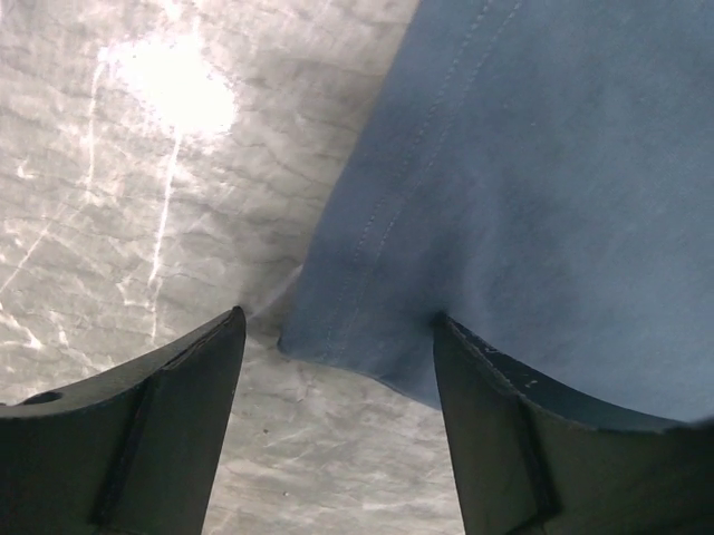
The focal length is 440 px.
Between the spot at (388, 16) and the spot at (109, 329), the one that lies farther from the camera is the spot at (109, 329).
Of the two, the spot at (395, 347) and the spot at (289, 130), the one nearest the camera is the spot at (289, 130).
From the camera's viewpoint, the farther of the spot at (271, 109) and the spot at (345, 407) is the spot at (345, 407).
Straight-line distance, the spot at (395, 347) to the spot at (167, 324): 8.2 cm.
